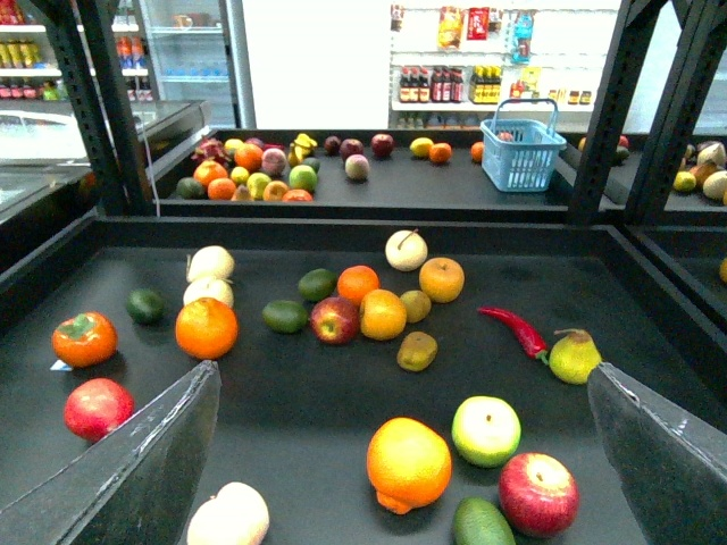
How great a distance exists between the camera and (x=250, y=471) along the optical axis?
56.7cm

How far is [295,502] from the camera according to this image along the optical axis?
53.2 centimetres

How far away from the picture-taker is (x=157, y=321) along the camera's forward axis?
82.9 cm

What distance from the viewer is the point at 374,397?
67.4cm

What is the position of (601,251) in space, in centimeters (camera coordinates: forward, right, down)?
(106.0, 56.1, -6.2)

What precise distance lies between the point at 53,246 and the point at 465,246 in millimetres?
893

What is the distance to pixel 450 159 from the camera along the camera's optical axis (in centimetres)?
185.5

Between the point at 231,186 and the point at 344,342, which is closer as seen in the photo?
the point at 344,342

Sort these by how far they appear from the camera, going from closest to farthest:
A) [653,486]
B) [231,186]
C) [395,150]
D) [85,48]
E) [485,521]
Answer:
[653,486]
[485,521]
[85,48]
[231,186]
[395,150]

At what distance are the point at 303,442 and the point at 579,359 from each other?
1.390 feet

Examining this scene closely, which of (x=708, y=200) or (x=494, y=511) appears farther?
(x=708, y=200)

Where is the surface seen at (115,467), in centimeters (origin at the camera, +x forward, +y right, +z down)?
(6.6, -3.7, 2.8)

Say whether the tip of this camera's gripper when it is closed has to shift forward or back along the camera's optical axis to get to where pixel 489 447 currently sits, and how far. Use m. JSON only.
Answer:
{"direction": "forward", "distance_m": 0.443}

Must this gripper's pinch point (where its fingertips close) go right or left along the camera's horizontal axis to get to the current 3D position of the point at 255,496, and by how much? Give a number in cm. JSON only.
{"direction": "left", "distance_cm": 12.4}

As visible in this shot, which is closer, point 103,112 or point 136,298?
point 136,298

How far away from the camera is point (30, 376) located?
70.5 centimetres

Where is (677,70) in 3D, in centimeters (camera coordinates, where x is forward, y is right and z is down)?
(94.7, 66.4, -43.8)

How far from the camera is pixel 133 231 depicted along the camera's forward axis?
105.7 centimetres

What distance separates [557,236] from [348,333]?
602 mm

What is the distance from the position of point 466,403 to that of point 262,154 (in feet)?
4.395

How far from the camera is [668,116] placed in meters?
0.984

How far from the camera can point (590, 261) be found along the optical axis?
1.042 meters

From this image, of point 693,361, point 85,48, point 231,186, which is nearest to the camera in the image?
point 693,361

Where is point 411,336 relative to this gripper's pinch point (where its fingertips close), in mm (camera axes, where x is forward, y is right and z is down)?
(638, 71, 73)

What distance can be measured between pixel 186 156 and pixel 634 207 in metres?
1.469

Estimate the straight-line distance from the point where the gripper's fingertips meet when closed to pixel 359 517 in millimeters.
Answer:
487

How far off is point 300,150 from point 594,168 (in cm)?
116.1
